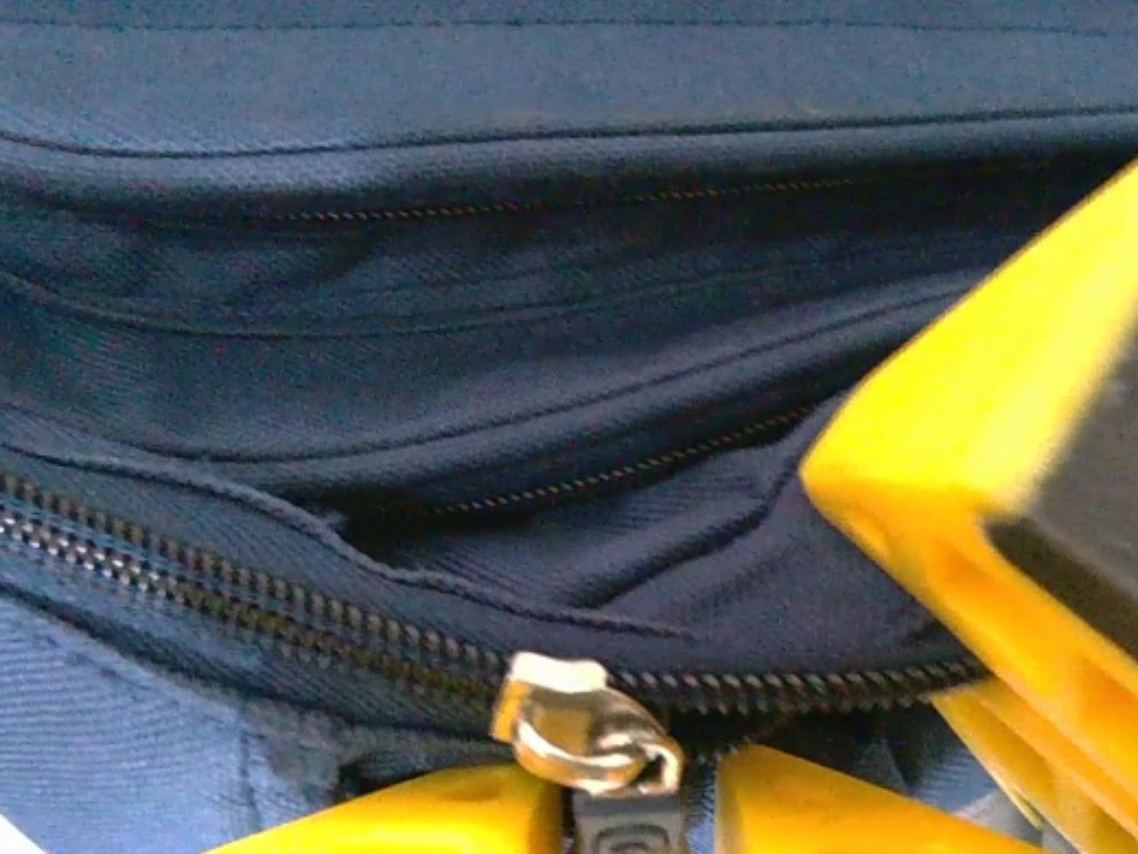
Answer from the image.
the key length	No key in view
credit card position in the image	Can't see any credit card
metal slider position in the image	<583, 734>
